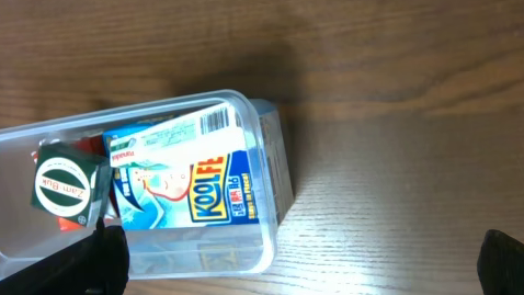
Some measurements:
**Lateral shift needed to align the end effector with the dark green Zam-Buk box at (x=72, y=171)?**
left by 8.2 inches

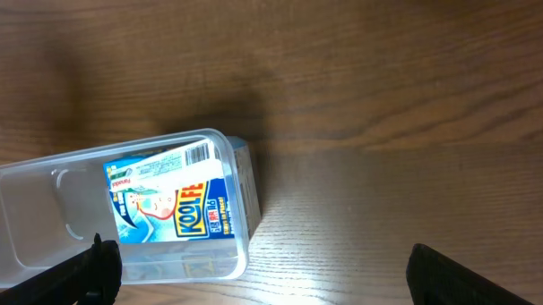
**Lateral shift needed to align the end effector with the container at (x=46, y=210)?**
left by 11.9 inches

